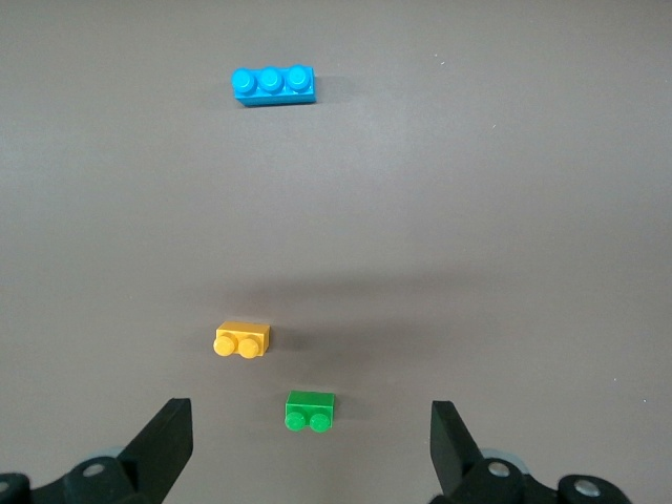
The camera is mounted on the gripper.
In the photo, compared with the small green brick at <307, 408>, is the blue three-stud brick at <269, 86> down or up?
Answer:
up
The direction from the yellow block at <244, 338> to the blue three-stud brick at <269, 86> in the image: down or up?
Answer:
up
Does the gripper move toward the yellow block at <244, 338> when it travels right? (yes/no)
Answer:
No
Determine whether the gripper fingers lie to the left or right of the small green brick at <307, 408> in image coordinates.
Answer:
right
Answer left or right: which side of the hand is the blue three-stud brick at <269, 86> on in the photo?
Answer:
left
